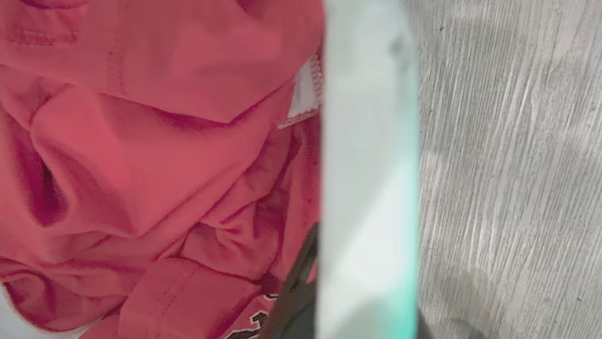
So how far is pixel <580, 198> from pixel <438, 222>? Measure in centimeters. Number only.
11.6

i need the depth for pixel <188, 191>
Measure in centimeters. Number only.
17.8

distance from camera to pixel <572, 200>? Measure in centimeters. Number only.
29.7

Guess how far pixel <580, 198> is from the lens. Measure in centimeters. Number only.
29.4

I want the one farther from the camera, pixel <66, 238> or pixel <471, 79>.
pixel <471, 79>

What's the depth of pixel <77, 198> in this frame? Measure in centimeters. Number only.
18.2

